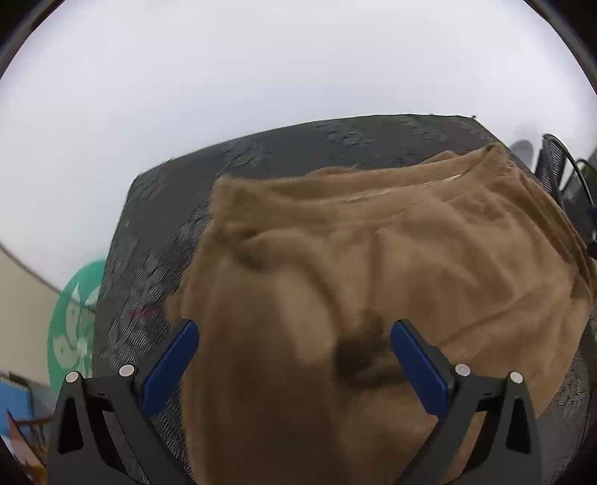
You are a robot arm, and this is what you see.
**Question:** Find the distance between the spot at pixel column 233, row 131 and the camera.
**Answer:** Around 34.0 centimetres

**Question:** Find the distance between the spot at pixel column 229, row 102 and the camera.
**Answer:** Around 29.4 centimetres

**Question:** Find the distance between the spot at pixel column 282, row 255 and the camera.
**Answer:** Around 17.8 centimetres

**Question:** Find the distance between the spot at pixel column 211, row 268 and the camera.
**Answer:** Around 17.8 centimetres

**Question:** Find the distance between the spot at pixel column 407, row 90 and the camera.
**Answer:** Around 31.8 centimetres

**Question:** Find the distance between the spot at pixel column 231, row 115 and the camera.
**Answer:** Around 31.4 centimetres

